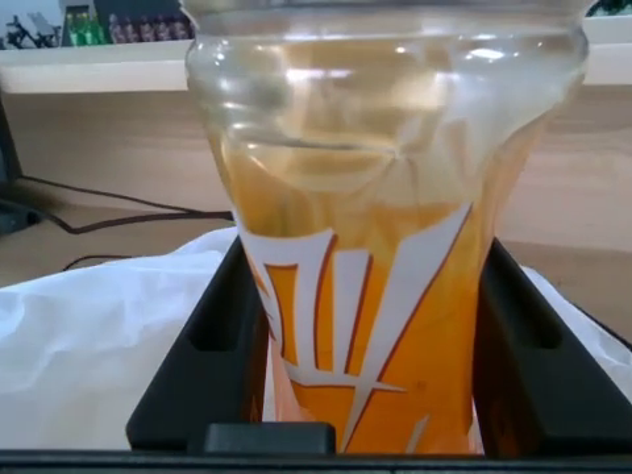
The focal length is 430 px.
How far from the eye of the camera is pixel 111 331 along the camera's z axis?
0.150m

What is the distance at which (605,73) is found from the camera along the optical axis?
20.5 centimetres

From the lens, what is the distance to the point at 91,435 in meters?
0.174

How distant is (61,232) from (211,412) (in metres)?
0.469

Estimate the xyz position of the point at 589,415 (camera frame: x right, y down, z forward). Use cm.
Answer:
(4.2, 2.7, 6.4)

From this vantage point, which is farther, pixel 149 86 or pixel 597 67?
pixel 149 86

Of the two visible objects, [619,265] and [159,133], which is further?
[159,133]

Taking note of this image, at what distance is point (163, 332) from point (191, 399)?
0.330 ft

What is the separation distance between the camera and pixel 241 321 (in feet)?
0.282

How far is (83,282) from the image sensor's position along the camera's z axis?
14.5cm

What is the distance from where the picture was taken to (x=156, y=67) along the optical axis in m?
0.282

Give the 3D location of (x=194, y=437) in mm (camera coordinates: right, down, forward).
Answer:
(-18, 30, 63)

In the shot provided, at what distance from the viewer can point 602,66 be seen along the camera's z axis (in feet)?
0.672

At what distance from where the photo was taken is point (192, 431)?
64mm

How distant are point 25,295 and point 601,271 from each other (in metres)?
0.373

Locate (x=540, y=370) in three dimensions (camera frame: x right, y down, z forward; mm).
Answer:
(38, 23, 72)

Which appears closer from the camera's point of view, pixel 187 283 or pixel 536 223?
pixel 187 283

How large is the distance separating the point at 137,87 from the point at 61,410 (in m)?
0.212

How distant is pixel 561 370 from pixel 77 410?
166 mm

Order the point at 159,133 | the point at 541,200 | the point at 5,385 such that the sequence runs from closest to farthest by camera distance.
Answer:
1. the point at 5,385
2. the point at 541,200
3. the point at 159,133

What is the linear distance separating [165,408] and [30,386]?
10.6cm

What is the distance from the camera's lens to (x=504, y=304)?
0.086 meters

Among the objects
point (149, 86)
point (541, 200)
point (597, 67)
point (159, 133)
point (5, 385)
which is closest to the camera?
point (5, 385)
